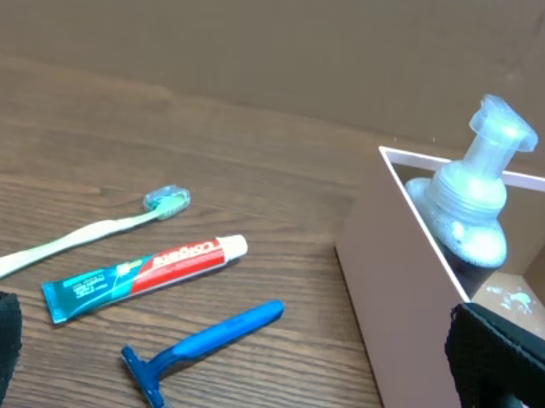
Prompt: Picture this frame reflected across its horizontal center line. On which side of the bottle at (459, 198), left or right, does the blue handle land?
Response: Left.

Prompt: To narrow the gap between the bottle at (459, 198) and the blue handle by nudging only the blue handle, which side of the blue handle do you touch, right or left, in the camera's view?
Response: Left.

Prompt: A graduated filter darkens the photo progressively toward its top edge. Which of the bottle at (459, 198) or the blue handle gets darkened more?
Response: The bottle.

